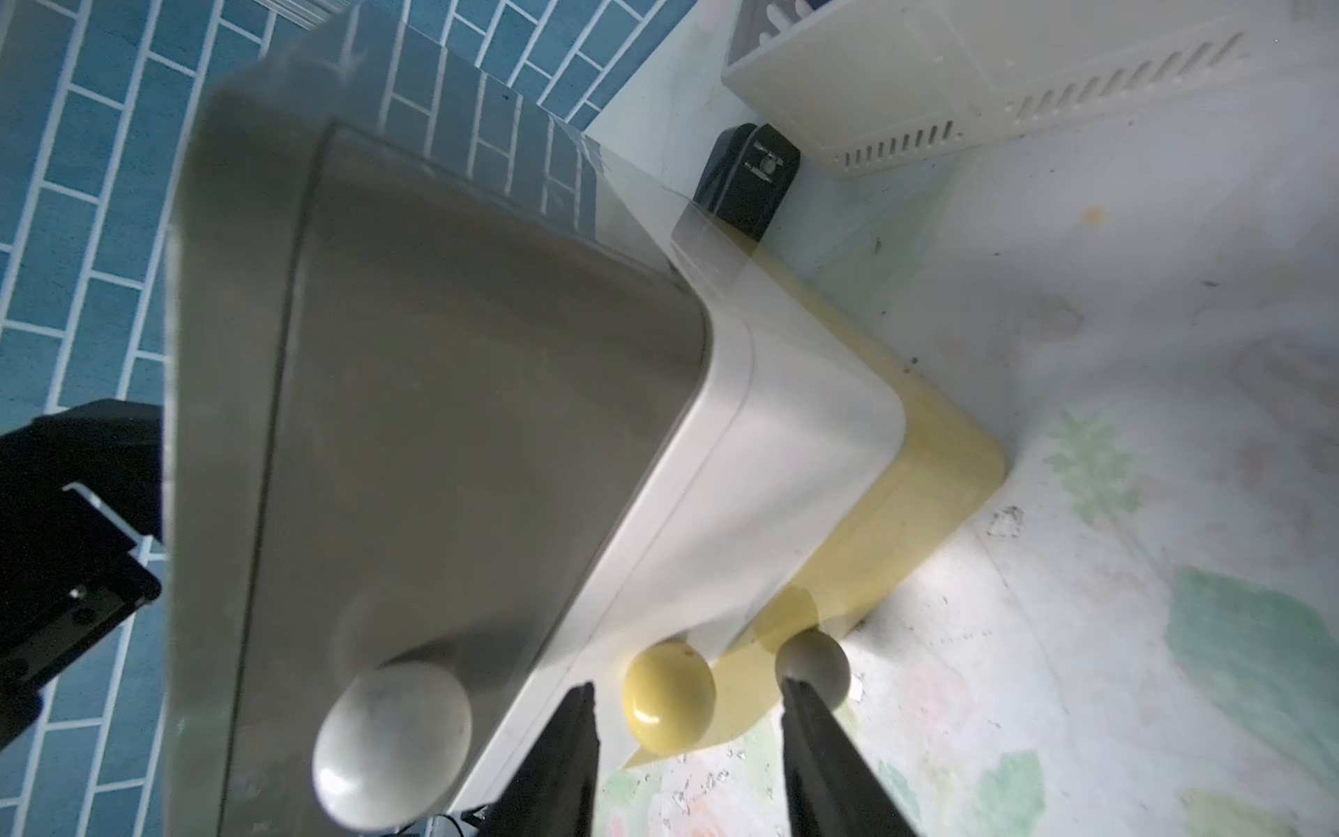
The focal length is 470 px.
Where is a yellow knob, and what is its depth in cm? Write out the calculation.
Position in the image: (668, 696)
Opposite edges: (625, 708), (716, 688)
Size in the image = √((716 − 625)² + (708 − 688)²) = 93 px
Physical size ≈ 2.6 cm
Distance = focal length × physical size ÷ size in the image = 470 × 2.6 ÷ 93 = 13.1 cm
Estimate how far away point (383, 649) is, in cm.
9.5
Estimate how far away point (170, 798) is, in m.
0.101
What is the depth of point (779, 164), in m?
0.278
